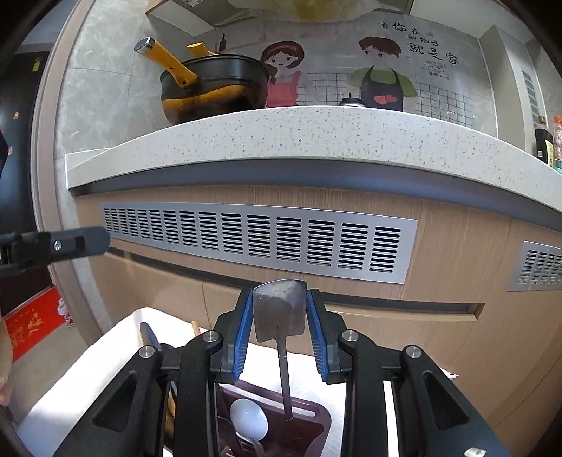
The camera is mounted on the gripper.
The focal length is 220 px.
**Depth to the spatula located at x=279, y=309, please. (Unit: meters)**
0.120m

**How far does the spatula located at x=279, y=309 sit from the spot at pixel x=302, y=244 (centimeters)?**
13.9cm

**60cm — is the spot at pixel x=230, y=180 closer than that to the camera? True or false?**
true

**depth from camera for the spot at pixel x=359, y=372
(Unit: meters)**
0.060m

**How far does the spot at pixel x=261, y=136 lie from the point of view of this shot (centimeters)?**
20.1cm

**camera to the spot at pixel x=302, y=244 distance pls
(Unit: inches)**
9.9in

